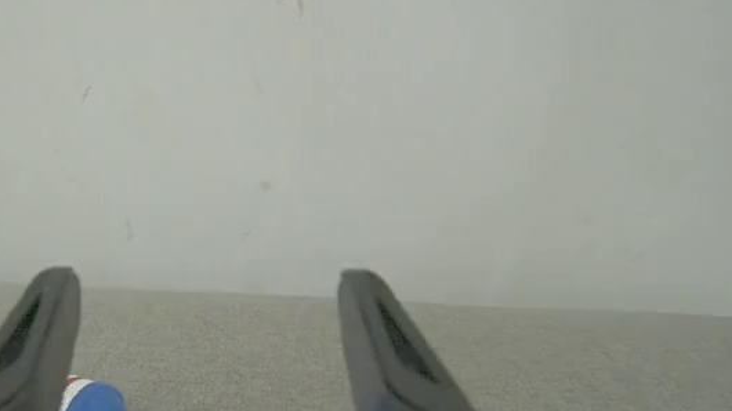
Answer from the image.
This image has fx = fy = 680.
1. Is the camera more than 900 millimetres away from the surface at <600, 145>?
No.
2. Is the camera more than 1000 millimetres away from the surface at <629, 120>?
No.
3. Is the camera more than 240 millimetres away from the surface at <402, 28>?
Yes.
